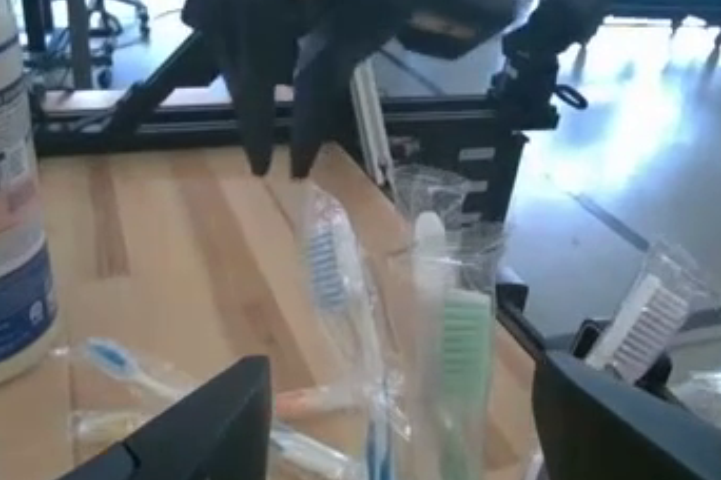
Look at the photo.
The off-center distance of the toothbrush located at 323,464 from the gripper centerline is 23 mm to the left.
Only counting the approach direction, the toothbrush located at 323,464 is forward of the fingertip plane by 190 mm.
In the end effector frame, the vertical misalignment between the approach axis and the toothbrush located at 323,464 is 163 mm down.
